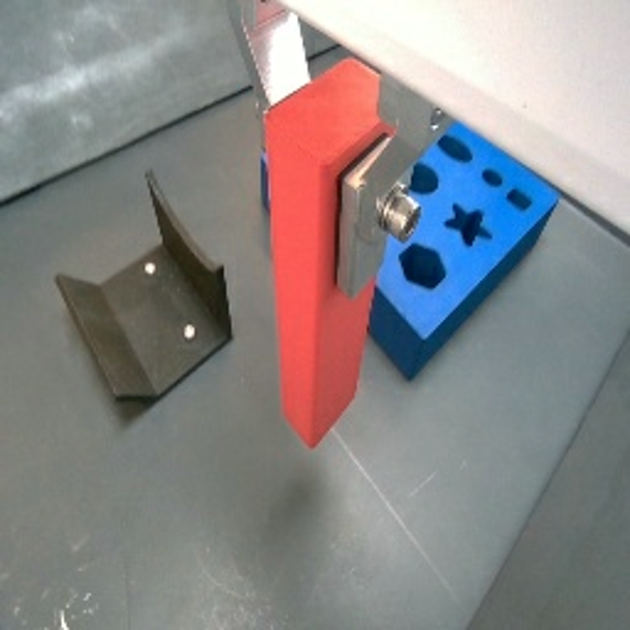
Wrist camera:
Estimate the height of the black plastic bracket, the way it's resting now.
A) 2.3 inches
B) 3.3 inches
A) 2.3 inches
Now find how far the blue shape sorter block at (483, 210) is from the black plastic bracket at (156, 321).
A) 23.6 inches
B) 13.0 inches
B) 13.0 inches
